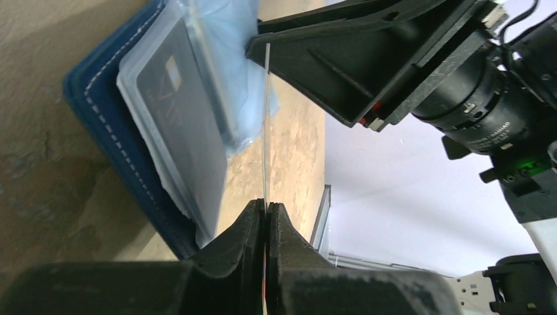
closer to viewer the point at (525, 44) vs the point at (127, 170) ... point at (127, 170)
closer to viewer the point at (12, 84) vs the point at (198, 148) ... point at (12, 84)
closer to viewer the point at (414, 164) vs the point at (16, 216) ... point at (16, 216)
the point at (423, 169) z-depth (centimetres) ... 66
